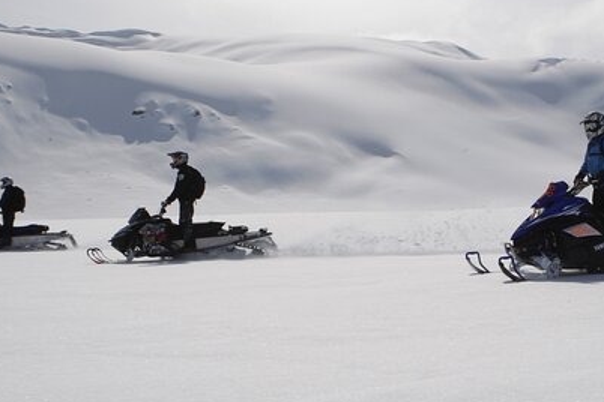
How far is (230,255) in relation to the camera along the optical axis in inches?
642

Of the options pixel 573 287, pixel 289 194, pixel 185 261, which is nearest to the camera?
pixel 573 287

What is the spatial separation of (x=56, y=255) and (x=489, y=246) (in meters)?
8.98

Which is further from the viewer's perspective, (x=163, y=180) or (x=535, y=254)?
(x=163, y=180)

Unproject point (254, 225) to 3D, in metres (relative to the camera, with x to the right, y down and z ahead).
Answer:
(-2.48, 1.30, 44.69)

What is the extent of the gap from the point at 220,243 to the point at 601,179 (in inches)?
315

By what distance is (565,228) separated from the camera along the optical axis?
33.3 ft

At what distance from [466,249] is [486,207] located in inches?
2249

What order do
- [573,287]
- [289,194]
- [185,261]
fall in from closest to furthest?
[573,287]
[185,261]
[289,194]

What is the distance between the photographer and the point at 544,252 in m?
10.2

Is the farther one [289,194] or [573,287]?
[289,194]

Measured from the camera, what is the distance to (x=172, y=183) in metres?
80.2

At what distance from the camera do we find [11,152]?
8240 cm

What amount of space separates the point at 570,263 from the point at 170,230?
8.08 m

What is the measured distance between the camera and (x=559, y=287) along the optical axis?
913cm

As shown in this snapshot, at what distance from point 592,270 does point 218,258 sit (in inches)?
304

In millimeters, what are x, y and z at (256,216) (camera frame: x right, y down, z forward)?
(-2958, 1017, 54951)

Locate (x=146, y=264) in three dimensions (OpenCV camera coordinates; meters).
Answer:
(-2.73, 1.12, 15.12)

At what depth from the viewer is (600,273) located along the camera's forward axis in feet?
34.6

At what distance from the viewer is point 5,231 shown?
1991 centimetres

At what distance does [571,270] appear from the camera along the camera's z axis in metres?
11.4

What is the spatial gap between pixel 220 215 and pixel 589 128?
5325 cm
